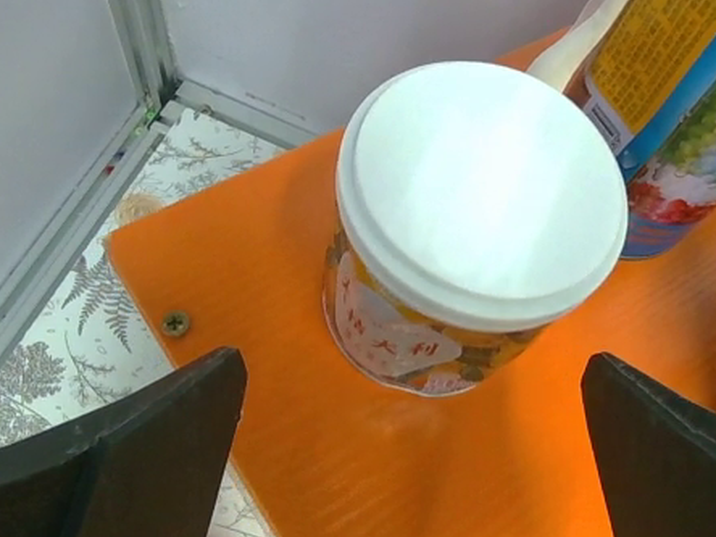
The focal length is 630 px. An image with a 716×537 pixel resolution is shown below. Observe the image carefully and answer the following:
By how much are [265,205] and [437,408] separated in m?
0.09

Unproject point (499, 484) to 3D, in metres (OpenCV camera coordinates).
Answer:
(0.041, 0.063, 0.179)

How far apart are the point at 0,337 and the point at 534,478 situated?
0.48m

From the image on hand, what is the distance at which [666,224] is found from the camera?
19.1 centimetres

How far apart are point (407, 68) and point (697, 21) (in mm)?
398

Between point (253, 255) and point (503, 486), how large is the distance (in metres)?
0.10

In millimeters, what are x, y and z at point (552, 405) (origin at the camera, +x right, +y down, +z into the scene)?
(61, 43, 191)

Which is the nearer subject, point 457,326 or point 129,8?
point 457,326

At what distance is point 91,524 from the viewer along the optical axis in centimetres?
8.7

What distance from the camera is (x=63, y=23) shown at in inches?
19.78

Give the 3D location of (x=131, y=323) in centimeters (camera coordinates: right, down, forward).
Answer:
(-18.7, 4.6, 54.0)

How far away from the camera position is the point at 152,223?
202 millimetres

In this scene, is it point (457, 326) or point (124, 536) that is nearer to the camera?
point (124, 536)

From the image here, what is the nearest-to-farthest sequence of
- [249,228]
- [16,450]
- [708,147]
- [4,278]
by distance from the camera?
[16,450] → [708,147] → [249,228] → [4,278]

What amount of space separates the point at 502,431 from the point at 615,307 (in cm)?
6.1

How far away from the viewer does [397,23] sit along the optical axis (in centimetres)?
48.6

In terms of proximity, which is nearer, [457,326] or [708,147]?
[457,326]

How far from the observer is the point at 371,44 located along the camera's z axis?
0.52m

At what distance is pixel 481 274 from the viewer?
123 mm

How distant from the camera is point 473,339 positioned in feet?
0.46

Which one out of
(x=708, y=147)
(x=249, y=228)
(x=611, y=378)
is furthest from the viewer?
(x=249, y=228)

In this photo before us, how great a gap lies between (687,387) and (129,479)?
175 mm

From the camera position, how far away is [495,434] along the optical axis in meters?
0.18
